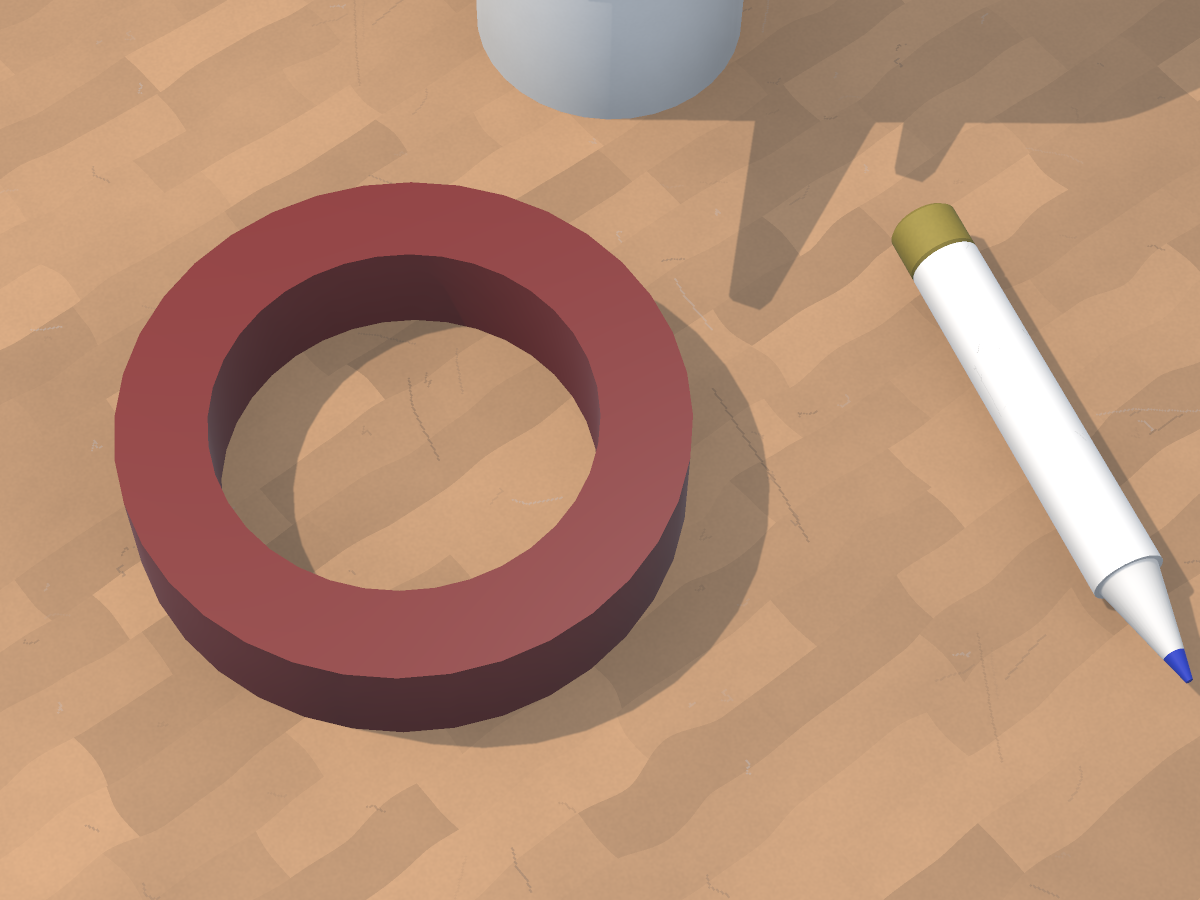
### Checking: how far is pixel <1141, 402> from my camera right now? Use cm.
52.1 centimeters

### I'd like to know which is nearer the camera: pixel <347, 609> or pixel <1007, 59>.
pixel <347, 609>

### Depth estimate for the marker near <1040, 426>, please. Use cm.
50.1 centimeters

